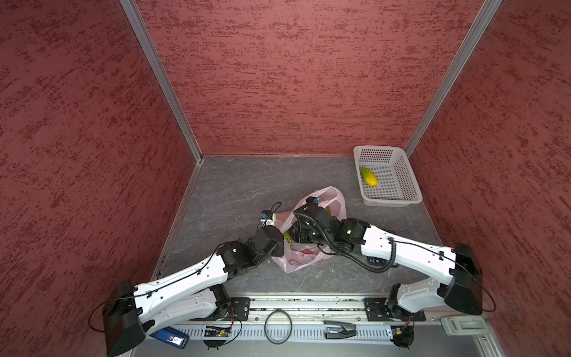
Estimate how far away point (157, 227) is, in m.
0.898
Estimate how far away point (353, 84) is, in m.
0.935
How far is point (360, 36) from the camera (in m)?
0.797
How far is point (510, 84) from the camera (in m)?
0.671
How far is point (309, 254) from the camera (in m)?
0.843
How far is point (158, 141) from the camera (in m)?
0.900
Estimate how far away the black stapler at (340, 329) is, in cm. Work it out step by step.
Edges: (325, 329), (356, 329)
Physical size ≈ 10.1 cm
Size in the image = 356 - 325 = 31 px
Focal length ≈ 220 px
Distance from the camera = focal length * physical size / size in the image = 220 * 10.1 / 31 = 71.7 cm
